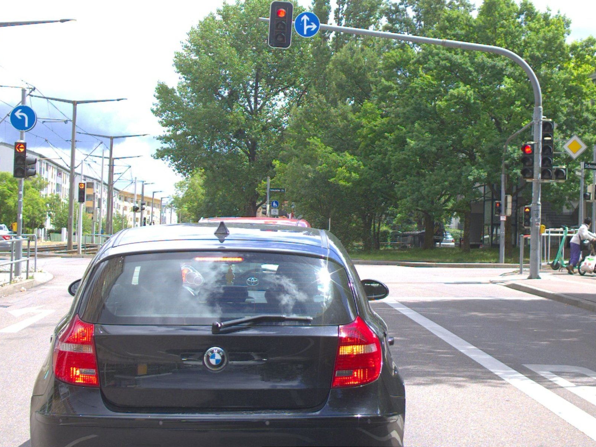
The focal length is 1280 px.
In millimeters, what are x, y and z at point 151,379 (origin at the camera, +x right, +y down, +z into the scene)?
(-611, 647, 5316)

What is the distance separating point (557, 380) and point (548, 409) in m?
2.00

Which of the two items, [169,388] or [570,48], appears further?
[570,48]

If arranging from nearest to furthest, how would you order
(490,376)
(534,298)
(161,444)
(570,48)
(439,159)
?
(161,444), (490,376), (534,298), (570,48), (439,159)

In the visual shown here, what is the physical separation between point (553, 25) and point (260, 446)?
5675cm

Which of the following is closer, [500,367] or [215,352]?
[215,352]

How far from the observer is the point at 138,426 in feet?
17.3

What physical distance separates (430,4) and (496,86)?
12.4m

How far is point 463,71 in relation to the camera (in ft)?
191

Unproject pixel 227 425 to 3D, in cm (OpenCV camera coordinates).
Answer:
(-29, 82, 522)

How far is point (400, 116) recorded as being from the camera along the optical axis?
6784 cm

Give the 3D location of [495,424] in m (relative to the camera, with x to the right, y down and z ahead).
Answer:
(1.43, 1.45, 9.27)

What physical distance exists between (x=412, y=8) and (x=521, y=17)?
1416 cm

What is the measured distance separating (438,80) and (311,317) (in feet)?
184

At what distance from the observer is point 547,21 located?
205 feet

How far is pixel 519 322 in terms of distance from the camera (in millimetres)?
18243

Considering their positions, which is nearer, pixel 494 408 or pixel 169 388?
pixel 169 388

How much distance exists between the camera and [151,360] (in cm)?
534

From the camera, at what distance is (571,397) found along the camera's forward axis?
1065 centimetres

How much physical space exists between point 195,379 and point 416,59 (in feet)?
185

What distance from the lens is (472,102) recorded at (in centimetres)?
5709

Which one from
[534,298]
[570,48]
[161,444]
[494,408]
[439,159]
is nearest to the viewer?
[161,444]

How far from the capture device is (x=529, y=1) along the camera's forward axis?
60.1 meters
